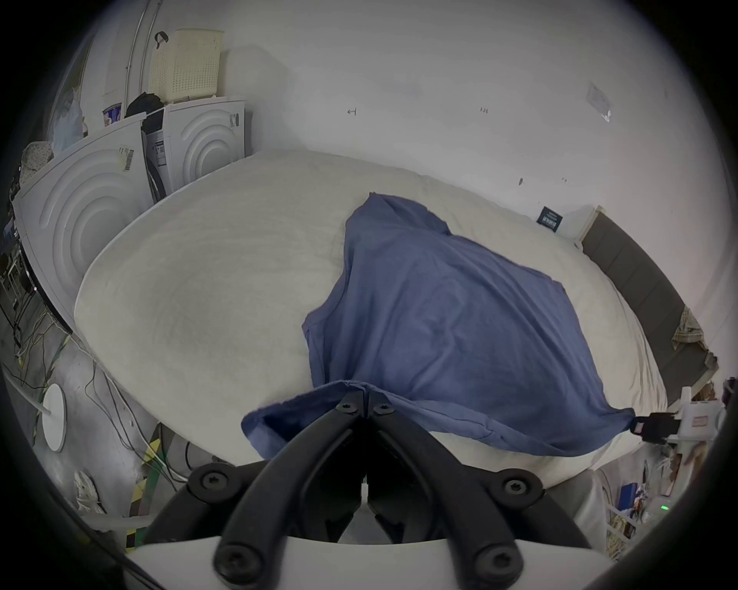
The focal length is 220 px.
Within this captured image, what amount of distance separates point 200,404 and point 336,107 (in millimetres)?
1307

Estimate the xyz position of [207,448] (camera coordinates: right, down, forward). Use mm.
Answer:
(-172, 162, 152)

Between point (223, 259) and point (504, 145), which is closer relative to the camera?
point (223, 259)

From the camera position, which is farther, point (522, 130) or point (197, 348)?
point (522, 130)

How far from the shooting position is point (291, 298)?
305 millimetres

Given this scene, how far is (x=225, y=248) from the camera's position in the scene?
0.351 meters

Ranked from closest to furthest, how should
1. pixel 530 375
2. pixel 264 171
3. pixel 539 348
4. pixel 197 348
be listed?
1. pixel 197 348
2. pixel 530 375
3. pixel 539 348
4. pixel 264 171

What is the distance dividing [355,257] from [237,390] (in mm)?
267

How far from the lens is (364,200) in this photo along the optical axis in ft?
1.885

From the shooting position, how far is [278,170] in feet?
2.221

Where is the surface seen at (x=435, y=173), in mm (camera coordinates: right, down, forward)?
(358, -664, 1033)

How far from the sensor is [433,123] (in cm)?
84.8

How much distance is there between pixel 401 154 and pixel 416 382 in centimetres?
114.2

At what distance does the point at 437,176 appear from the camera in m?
1.039

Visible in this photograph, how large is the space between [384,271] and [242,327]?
0.766 feet

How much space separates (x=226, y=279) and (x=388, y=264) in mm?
274

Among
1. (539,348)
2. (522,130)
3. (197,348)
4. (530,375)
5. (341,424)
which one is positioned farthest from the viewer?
(522,130)

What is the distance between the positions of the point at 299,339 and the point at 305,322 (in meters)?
0.024

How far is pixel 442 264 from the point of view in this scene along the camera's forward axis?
41.5 centimetres

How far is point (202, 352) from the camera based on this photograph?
22.1 centimetres

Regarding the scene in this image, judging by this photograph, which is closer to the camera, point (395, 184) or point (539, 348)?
point (539, 348)

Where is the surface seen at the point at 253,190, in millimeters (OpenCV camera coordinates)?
(-335, -305, 529)

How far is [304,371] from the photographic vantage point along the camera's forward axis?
239 millimetres
